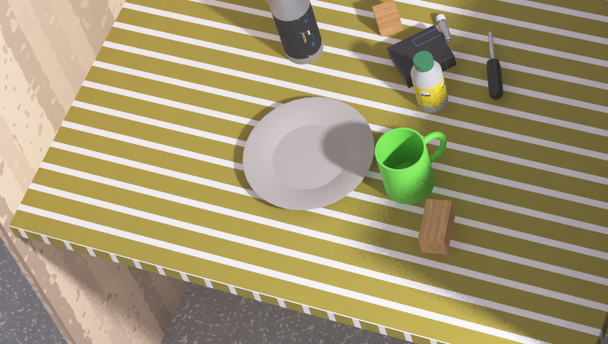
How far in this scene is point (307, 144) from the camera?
3.048m

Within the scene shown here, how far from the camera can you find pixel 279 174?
9.935 ft

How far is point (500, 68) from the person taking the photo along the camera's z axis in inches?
119.81

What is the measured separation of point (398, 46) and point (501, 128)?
8.59 inches

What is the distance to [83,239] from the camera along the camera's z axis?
303.8cm

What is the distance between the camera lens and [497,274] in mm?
2868

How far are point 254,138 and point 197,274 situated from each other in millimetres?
240

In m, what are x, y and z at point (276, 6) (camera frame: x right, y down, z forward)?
(-0.042, -0.252, 3.024)

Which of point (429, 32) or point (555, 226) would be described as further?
point (429, 32)

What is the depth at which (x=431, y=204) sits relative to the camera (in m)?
2.905

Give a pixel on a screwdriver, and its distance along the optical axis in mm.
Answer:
[494,73], 3032 mm

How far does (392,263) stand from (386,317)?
0.293 ft

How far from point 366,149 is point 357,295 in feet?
0.804

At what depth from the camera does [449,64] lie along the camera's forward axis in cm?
307.1

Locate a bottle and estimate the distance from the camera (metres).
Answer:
(429,83), 2.976 metres

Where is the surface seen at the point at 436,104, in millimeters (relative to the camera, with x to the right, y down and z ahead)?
(202, -103, 3022)

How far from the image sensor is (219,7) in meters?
3.230
